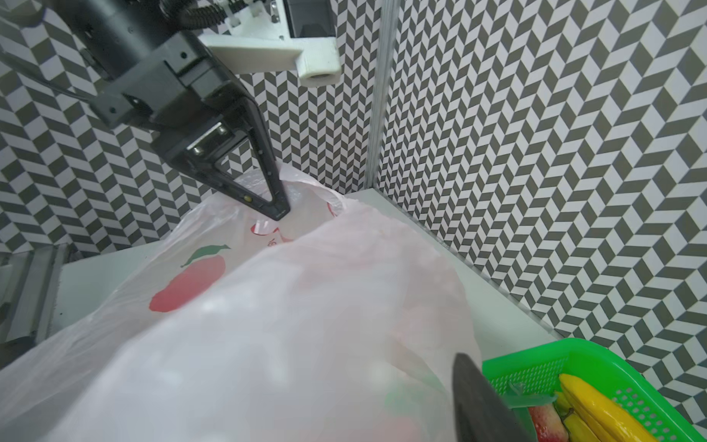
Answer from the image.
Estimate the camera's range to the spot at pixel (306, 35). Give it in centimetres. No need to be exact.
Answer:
19 cm
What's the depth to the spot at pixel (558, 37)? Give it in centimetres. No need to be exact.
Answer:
39 cm
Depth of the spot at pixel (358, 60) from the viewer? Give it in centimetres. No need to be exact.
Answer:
66 cm
